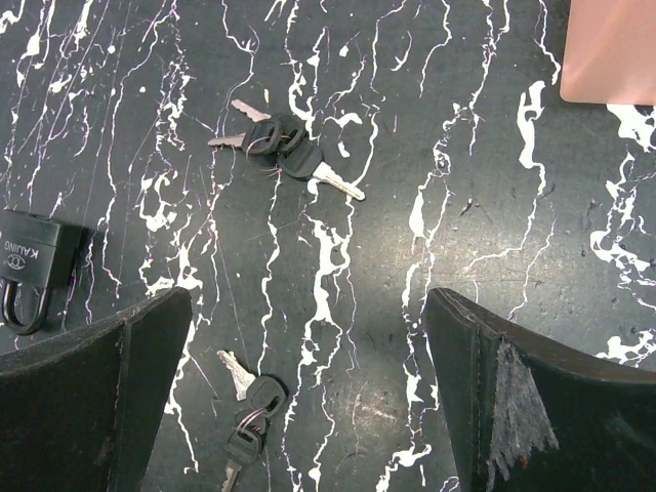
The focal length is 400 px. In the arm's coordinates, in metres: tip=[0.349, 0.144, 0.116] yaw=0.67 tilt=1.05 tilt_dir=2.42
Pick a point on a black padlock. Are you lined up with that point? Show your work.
Black padlock: at (39, 246)
Going straight down, the gripper lands at: (358, 300)
Error right in the image ≈ -0.218 m
Error up in the image ≈ 0.037 m
Image right, in the arm's axes = (cos(yaw), sin(yaw)) = (cos(0.67), sin(0.67)) = (0.784, 0.621)
Image up, in the arm's axes = (-sin(yaw), cos(yaw)) = (-0.621, 0.784)
Move = error right × image right + error up × image up = -0.218 × (0.784, 0.621) + 0.037 × (-0.621, 0.784) = (-0.194, -0.106) m
Goal = tip + move = (0.349, 0.144) + (-0.194, -0.106) = (0.155, 0.038) m
Length of the move = √((-0.194)² + (-0.106)²) = 0.221 m
Lined up (within 0.02 m)? 0.221 ≥ 0.02, so no
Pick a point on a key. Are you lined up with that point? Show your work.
Key: at (242, 378)
Going straight down, the gripper lands at: (358, 300)
Error right in the image ≈ -0.075 m
Error up in the image ≈ -0.049 m
Image right, in the arm's axes = (cos(yaw), sin(yaw)) = (cos(0.67), sin(0.67)) = (0.784, 0.621)
Image up, in the arm's axes = (-sin(yaw), cos(yaw)) = (-0.621, 0.784)
Move = error right × image right + error up × image up = -0.075 × (0.784, 0.621) + (-0.049) × (-0.621, 0.784) = (-0.028, -0.085) m
Goal = tip + move = (0.349, 0.144) + (-0.028, -0.085) = (0.321, 0.059) m
Length of the move = √((-0.028)² + (-0.085)²) = 0.089 m
Lined up (within 0.02 m)? 0.089 ≥ 0.02, so no
